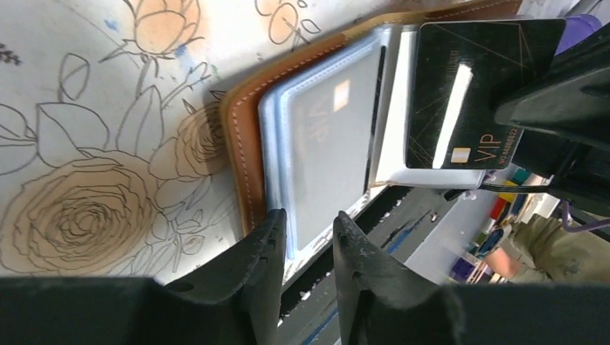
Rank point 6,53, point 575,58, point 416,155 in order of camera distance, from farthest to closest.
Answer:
point 416,155, point 575,58, point 6,53

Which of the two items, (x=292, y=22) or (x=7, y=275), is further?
(x=292, y=22)

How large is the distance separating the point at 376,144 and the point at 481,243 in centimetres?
67.8

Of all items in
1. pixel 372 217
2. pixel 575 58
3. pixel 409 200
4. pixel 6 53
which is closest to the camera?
pixel 6 53

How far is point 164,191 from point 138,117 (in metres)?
0.027

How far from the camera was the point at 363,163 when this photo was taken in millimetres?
186

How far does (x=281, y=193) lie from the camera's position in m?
0.144

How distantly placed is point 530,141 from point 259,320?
0.363 meters

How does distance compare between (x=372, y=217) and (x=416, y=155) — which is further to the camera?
(x=372, y=217)

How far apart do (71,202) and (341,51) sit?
96 mm

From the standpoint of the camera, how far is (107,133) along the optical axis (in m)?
0.093

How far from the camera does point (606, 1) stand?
1.746ft

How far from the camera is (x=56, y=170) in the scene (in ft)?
0.292

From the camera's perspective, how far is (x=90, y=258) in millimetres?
107

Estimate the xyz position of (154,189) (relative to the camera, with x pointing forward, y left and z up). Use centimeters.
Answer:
(11.2, 4.5, -0.5)

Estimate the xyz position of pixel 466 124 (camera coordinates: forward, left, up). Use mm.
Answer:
(179, -78, 23)

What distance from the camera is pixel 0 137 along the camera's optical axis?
0.254 feet

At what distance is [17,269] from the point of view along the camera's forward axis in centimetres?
9.4

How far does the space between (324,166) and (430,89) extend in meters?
0.060

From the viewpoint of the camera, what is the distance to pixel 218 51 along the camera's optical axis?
0.105 m

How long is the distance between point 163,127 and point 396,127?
0.118 metres

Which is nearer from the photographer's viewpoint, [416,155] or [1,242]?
[1,242]

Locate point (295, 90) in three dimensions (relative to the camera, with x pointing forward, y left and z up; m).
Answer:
(0.121, 0.003, 0.026)
